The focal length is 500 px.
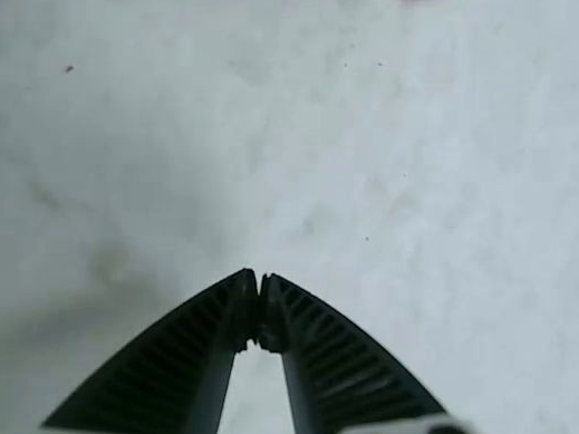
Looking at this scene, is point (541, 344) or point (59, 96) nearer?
point (59, 96)

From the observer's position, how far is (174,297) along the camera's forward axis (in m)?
0.141

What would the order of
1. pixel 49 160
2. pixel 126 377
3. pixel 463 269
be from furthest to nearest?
1. pixel 463 269
2. pixel 49 160
3. pixel 126 377

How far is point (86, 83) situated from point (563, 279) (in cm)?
19.0

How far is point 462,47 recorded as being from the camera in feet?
0.619

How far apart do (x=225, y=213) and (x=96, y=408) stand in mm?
73

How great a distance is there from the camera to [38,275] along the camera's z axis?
0.128 m

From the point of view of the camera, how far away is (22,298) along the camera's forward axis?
126 mm

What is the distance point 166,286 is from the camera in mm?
140

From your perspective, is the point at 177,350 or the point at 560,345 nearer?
the point at 177,350

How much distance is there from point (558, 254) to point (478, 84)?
7.7cm

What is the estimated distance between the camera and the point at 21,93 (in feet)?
0.421

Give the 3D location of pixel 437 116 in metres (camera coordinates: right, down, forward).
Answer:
(0.054, -0.036, 0.182)

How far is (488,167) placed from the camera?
191 mm

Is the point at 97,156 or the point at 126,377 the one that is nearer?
the point at 126,377

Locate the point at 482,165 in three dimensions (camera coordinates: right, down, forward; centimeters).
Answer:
(7.3, -1.9, 19.0)

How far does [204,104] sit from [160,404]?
8.9 cm

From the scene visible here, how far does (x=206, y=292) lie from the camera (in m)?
0.119

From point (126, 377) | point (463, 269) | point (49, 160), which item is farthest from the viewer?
point (463, 269)

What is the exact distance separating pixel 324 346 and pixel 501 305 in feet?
0.379

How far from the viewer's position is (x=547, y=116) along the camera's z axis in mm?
206

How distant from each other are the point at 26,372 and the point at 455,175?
0.149 metres

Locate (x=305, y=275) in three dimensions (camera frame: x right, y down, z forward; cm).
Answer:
(0.5, 1.8, 15.8)
